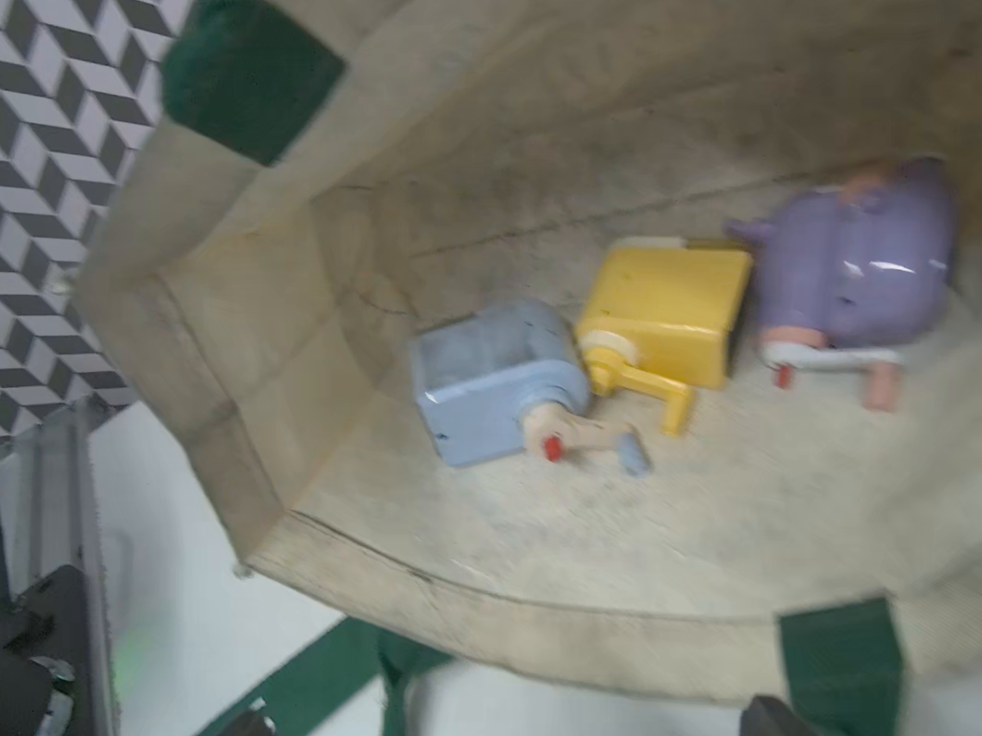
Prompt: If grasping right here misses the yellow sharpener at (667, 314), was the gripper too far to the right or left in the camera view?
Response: left

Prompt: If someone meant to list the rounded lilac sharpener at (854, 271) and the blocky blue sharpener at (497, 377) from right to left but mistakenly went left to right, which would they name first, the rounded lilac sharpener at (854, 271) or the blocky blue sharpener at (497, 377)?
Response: the blocky blue sharpener

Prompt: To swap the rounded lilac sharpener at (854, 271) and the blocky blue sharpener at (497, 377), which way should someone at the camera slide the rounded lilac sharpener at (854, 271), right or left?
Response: left

